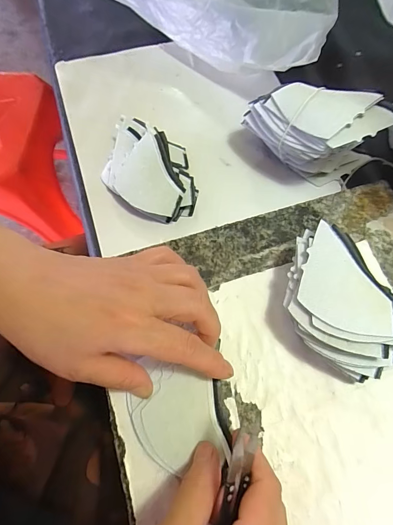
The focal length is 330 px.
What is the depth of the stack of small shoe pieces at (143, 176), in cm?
34.9
